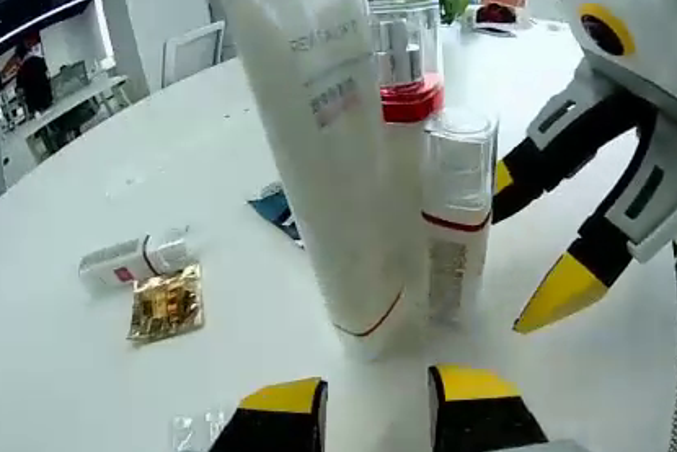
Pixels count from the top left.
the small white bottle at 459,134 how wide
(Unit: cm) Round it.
3 cm
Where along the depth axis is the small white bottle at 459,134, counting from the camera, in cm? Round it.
About 12 cm from the camera.
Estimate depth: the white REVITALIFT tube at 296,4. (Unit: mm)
Depth: 79 mm.
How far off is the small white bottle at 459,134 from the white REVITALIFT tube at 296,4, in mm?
About 74 mm.
